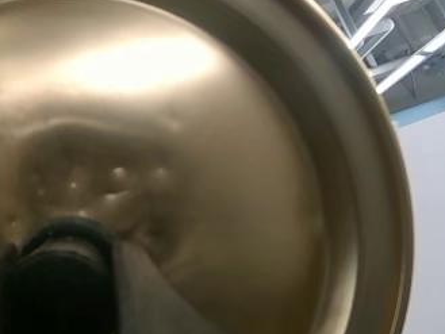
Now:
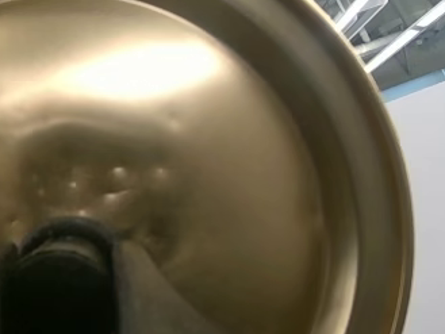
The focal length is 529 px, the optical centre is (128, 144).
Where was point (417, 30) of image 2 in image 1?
[423, 55]
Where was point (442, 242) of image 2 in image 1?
out of view
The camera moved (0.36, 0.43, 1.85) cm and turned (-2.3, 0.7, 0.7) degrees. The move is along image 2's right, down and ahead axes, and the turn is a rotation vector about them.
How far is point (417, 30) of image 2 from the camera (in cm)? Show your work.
In image 1: (423, 55)
Lens distortion: small
Corrected for the turn = (423, 55) rotated by (2.3, -0.7, -0.7) degrees = (416, 30)
Parallax in x = 416 - 417 = -1 px, too small to triangulate
Depth ≈ 505.4 cm
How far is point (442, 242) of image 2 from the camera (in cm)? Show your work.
In image 1: out of view, so can't triangulate
Depth ≈ 54.3 cm
